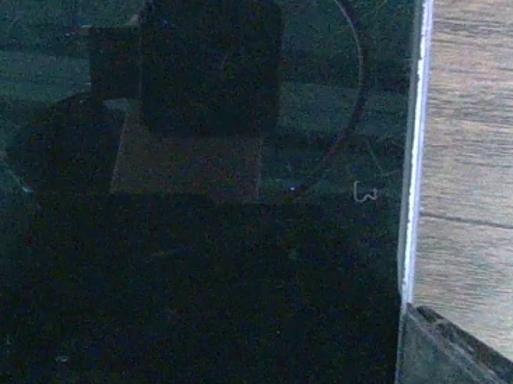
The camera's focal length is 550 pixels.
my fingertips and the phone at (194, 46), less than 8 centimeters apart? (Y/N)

Y

